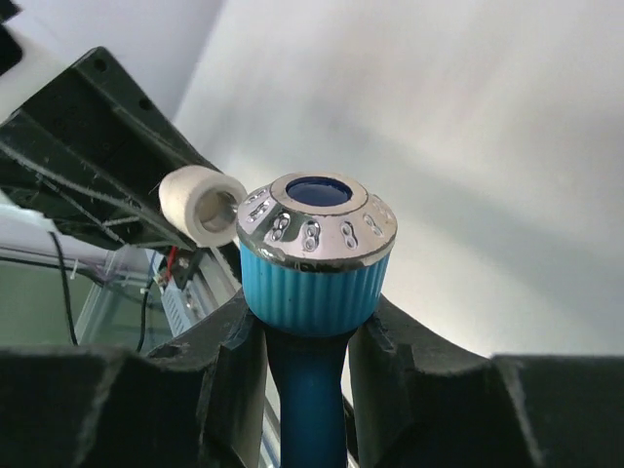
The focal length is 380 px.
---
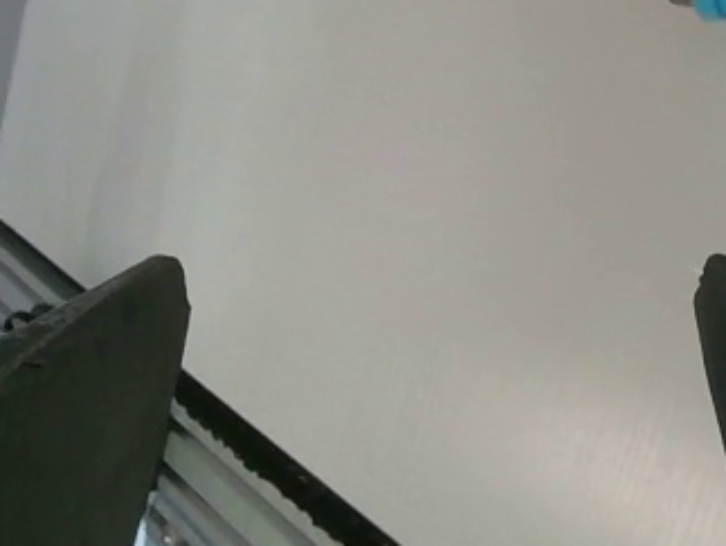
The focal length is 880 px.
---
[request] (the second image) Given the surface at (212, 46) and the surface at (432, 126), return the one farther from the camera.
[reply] surface at (212, 46)
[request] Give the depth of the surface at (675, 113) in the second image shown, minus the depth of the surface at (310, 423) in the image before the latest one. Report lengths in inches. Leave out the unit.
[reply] 9.5
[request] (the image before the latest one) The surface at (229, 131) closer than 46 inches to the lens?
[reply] Yes.
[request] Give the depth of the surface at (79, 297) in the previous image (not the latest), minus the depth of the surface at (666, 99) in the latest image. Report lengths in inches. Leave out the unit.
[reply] 19.7
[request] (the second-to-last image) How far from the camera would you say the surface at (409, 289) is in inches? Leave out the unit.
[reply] 9.3
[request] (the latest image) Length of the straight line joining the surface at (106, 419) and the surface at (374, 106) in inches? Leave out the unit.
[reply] 13.8
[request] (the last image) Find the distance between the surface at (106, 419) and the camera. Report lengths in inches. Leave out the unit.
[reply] 4.8
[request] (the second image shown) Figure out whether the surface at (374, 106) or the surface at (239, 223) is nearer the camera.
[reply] surface at (374, 106)
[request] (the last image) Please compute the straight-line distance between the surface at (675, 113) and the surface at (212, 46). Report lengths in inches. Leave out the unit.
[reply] 12.9
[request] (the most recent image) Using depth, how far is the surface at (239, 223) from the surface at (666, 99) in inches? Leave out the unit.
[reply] 11.2
